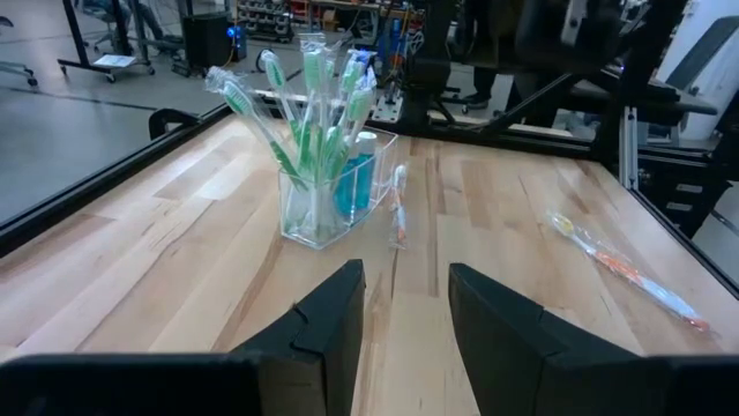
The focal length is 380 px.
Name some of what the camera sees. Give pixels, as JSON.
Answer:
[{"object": "see-through station", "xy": [335, 198]}]

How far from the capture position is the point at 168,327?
10.04 inches

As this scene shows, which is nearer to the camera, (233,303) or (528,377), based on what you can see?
(528,377)

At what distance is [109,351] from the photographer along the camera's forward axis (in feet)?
0.78

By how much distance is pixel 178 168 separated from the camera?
1.361 feet

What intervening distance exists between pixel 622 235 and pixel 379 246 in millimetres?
274

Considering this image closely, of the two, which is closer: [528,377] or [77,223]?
[528,377]

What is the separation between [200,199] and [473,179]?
310 mm

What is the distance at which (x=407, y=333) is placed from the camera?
26.5 cm

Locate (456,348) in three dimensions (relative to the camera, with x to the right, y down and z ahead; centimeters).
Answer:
(5.8, 9.4, 25.8)

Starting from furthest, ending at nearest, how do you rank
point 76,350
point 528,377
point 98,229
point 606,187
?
point 606,187 → point 98,229 → point 76,350 → point 528,377

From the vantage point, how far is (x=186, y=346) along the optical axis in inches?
9.68

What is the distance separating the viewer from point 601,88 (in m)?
0.69

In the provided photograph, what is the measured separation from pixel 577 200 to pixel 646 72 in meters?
0.32

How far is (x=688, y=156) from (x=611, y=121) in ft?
0.52

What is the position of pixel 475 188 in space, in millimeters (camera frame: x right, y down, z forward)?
(120, -27, 440)

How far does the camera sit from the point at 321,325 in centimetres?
6.8

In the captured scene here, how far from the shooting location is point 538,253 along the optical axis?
350mm
